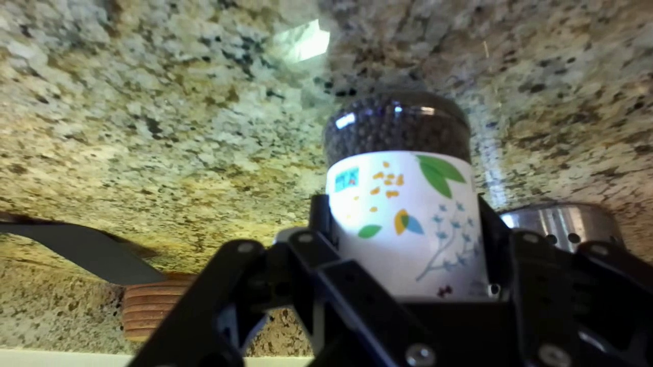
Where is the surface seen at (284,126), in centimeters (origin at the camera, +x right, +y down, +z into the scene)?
(-2.6, -3.4, 21.7)

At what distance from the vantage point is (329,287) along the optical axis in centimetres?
9.3

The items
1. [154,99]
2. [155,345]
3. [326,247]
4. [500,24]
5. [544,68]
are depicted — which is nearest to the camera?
[155,345]

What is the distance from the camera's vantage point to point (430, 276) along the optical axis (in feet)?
0.400

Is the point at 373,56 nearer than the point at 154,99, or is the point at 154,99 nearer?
the point at 373,56

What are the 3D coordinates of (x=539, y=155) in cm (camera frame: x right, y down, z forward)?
(13.7, -1.9, 24.3)

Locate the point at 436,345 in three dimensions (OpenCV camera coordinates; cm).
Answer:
(2.1, 3.1, 7.1)

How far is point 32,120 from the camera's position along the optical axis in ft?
0.690

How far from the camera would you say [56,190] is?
0.295 metres

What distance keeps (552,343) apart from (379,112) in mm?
95

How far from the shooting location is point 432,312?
0.301ft

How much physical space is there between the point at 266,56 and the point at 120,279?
416 millimetres

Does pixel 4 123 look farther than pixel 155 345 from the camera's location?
Yes

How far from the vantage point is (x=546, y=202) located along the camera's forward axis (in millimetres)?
309

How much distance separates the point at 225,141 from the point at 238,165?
32mm

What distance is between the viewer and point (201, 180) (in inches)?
10.99

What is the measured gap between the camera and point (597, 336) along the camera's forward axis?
0.113 meters

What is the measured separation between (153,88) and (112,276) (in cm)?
36.6

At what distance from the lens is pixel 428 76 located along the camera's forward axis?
0.179 m

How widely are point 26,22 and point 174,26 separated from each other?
0.058 m

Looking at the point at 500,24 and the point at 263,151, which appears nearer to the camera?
the point at 500,24

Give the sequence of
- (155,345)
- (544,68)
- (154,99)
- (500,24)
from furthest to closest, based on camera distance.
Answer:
1. (154,99)
2. (544,68)
3. (500,24)
4. (155,345)

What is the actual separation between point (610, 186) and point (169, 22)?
312 mm
